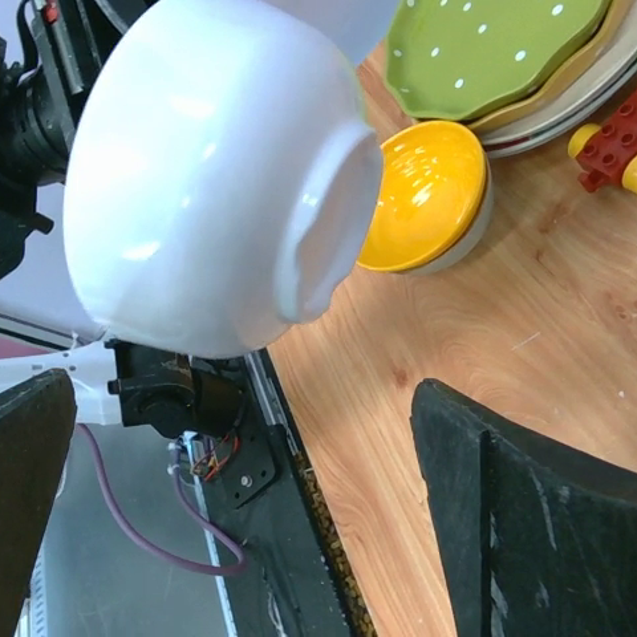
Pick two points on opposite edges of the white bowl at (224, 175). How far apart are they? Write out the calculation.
Actual span ~ 8.2 cm
Opposite edges: (75, 143), (372, 212)
Span in pixels = sqrt((372 - 75)**2 + (212 - 143)**2) = 305 px
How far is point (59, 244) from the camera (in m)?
0.769
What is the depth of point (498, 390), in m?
0.407
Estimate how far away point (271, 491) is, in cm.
53.3
